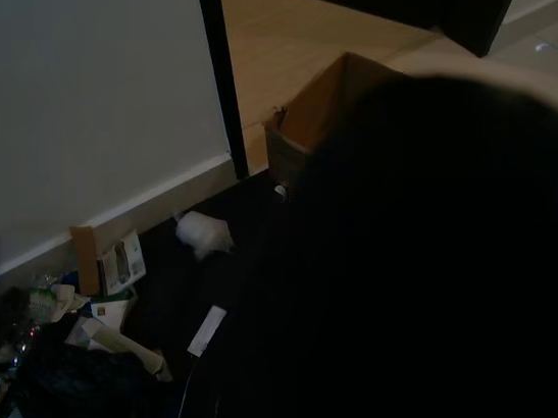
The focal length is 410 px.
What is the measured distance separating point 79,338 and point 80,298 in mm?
104

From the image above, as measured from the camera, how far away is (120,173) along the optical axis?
72.7 centimetres

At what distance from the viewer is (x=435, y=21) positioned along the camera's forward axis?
4.512 ft

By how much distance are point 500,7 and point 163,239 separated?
1.13 meters

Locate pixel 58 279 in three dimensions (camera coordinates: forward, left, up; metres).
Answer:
(0.780, 0.428, -0.137)

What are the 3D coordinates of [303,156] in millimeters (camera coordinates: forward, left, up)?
(737, -41, 94)

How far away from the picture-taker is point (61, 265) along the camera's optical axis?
0.78 meters

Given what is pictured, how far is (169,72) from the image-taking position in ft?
2.08

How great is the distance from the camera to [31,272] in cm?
74.3

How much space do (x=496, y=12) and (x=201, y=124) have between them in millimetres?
981

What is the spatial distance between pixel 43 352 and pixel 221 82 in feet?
1.78

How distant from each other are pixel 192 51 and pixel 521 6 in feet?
3.63

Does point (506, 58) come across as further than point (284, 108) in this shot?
Yes

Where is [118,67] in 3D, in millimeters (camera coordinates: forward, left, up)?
(579, 229, 201)

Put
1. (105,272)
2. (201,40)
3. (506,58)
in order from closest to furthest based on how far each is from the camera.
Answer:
(201,40) → (105,272) → (506,58)

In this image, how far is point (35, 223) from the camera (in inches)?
27.21

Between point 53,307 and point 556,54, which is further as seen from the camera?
point 556,54

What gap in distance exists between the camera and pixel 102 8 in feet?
1.66

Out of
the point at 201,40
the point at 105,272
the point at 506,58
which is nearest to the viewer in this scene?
the point at 201,40

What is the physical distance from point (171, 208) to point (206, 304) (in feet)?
0.74

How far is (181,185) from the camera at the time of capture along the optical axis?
829mm

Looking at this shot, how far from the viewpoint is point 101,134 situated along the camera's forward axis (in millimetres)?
644

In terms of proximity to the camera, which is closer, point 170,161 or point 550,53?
point 170,161
